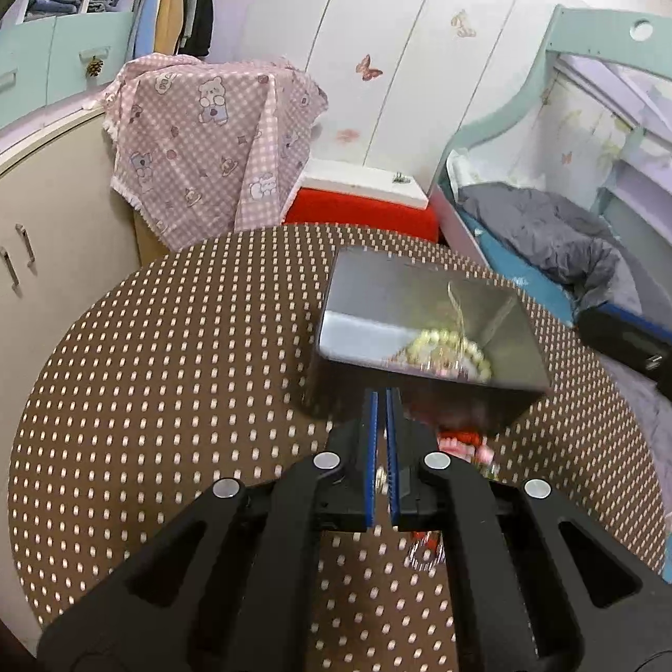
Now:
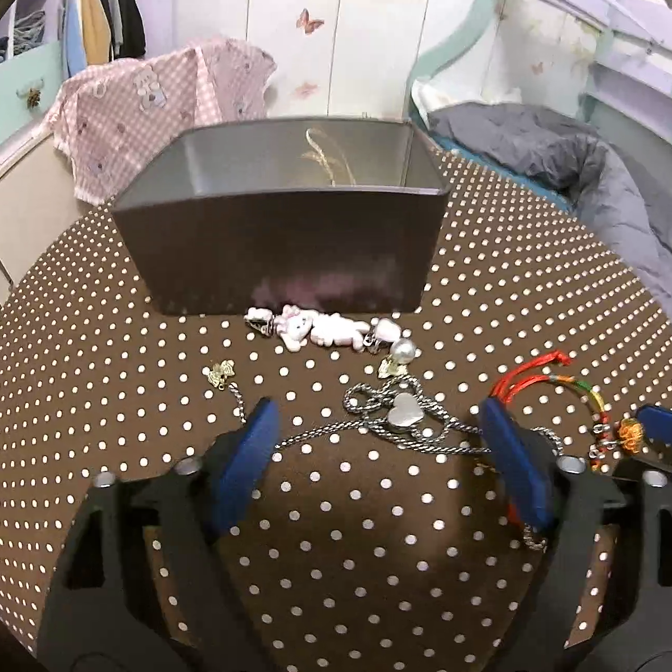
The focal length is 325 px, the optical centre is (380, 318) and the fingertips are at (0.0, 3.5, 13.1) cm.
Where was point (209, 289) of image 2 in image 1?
[354, 404]
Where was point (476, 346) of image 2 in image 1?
[529, 464]
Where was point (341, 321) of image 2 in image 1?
[458, 444]
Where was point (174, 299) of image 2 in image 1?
[320, 404]
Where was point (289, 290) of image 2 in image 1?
[420, 417]
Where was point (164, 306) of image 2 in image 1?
[311, 408]
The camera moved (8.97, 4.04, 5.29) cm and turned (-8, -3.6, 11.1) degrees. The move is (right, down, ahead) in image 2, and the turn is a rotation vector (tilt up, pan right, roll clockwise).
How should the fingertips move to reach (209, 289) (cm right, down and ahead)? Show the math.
Match in image 1: (354, 404)
Lens distortion: too large to triangulate
Depth ≈ 13.2 cm
Right of the camera ≈ -7.7 cm
Down from the camera ≈ -1.3 cm
Offset = (right, down, depth) - fingertips = (-7.7, -1.3, 13.2) - (0.0, 3.5, 13.1) = (-7.7, -4.8, 0.1) cm
Would closing now pinch that exact spot? no
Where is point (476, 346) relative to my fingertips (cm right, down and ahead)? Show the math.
Match in image 1: (529, 464)
Lens distortion: too large to triangulate
Depth ≈ 15.0 cm
Right of the camera ≈ 4.6 cm
Down from the camera ≈ 1.4 cm
Offset = (right, down, depth) - fingertips = (4.6, 1.4, 15.0) - (0.0, 3.5, 13.1) = (4.6, -2.1, 1.9) cm
Would closing now pinch that exact spot? no
